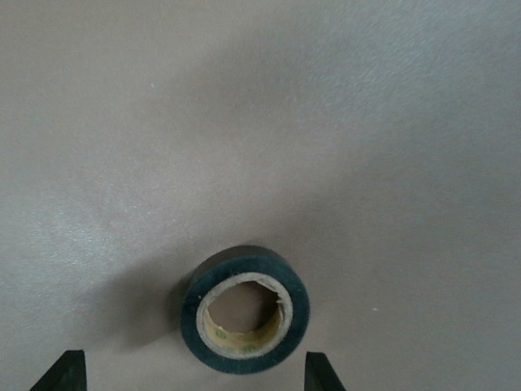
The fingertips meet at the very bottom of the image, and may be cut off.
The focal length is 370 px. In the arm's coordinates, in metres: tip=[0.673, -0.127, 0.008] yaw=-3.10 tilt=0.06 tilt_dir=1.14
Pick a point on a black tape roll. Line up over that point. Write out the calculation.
Black tape roll: at (229, 351)
Where the gripper would land: (197, 363)
Error right in the image ≈ 0.016 m
Error up in the image ≈ 0.013 m
Image right, in the arm's axes = (cos(yaw), sin(yaw)) = (cos(-3.10), sin(-3.10)) = (-0.999, -0.042)
Image up, in the arm's axes = (-sin(yaw), cos(yaw)) = (0.042, -0.999)
Move = error right * image right + error up * image up = 0.016 * (-0.999, -0.042) + 0.013 * (0.042, -0.999) = (-0.015, -0.014) m
Target = tip + move = (0.673, -0.127) + (-0.015, -0.014) = (0.658, -0.141) m
Distance to move = sqrt((-0.015)^2 + (-0.014)^2) = 0.021 m
Lined up already (within 0.02 m)? 0.021 >= 0.02, so no
